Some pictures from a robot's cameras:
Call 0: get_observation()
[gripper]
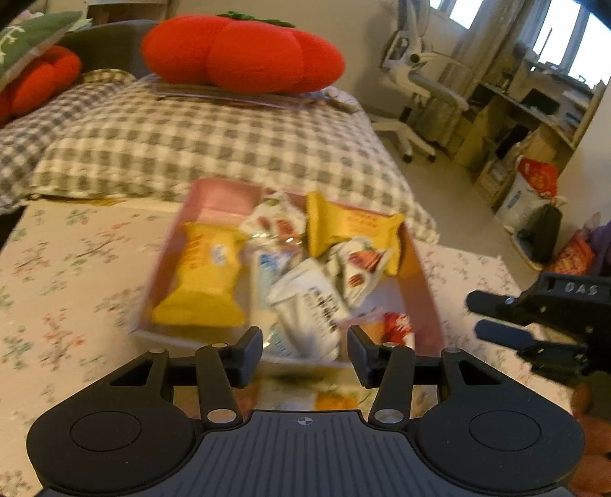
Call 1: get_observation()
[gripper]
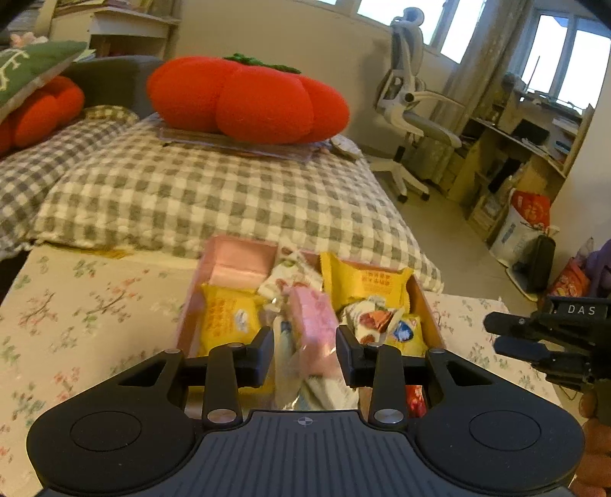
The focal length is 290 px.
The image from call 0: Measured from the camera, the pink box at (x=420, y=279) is 27.9 cm away.
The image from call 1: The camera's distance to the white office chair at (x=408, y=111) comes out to 132.5 cm.
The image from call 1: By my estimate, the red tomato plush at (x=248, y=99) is 32.6 cm from the camera.
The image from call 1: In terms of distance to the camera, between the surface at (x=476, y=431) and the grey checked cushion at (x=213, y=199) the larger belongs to the grey checked cushion at (x=213, y=199).
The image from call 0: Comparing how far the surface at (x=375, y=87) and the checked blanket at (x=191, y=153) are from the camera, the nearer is the checked blanket at (x=191, y=153).
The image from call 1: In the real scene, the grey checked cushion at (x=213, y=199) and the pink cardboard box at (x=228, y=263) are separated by 7.5 cm, point to point.
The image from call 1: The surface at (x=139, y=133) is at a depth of 38.6 cm.
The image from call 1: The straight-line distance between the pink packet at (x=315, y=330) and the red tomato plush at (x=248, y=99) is 30.2 cm.
